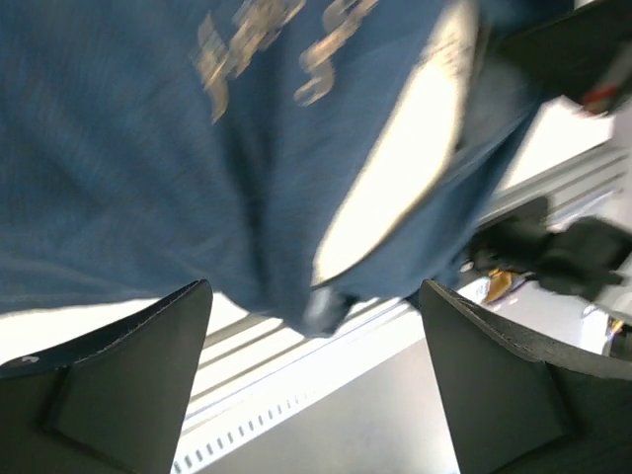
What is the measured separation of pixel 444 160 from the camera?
0.315 m

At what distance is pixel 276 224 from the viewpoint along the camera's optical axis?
246 mm

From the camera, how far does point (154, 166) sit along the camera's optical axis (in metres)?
0.220

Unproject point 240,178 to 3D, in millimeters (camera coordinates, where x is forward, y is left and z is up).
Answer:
(240, 46, 37)

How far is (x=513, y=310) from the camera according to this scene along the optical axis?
0.580 meters

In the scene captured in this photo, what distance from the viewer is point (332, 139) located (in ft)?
0.744

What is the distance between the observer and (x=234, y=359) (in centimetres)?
37.3

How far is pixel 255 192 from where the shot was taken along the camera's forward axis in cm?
24.4

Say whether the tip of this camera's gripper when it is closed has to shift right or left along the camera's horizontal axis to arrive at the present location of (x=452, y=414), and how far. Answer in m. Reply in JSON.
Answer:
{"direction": "right", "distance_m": 0.043}

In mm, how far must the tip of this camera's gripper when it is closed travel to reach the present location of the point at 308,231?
96

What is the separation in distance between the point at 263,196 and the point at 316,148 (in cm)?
4.4

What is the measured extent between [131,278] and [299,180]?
0.122m

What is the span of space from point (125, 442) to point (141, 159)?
0.166 metres

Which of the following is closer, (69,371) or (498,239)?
(69,371)

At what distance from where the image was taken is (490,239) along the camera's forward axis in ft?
1.605

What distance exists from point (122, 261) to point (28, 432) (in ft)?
0.634

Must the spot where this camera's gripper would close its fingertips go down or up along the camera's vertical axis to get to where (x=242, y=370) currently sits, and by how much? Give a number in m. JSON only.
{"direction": "down", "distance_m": 0.112}

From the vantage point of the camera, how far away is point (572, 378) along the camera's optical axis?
0.202ft

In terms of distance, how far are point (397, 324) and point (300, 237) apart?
0.272 meters

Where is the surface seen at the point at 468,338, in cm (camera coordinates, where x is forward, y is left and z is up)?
(10.4, -4.1, -2.7)

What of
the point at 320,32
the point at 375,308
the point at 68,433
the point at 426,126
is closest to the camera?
the point at 68,433

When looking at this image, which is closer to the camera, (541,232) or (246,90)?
(246,90)

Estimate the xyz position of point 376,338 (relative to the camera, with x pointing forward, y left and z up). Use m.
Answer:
(0.462, -0.071, -0.117)

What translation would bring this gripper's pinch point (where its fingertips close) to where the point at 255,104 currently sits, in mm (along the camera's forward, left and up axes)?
(78, 34, 95)

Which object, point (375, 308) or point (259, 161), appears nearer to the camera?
point (259, 161)

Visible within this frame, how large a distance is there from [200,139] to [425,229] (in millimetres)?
206

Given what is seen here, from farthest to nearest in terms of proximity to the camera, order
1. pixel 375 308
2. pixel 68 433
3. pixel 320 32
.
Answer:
1. pixel 375 308
2. pixel 320 32
3. pixel 68 433
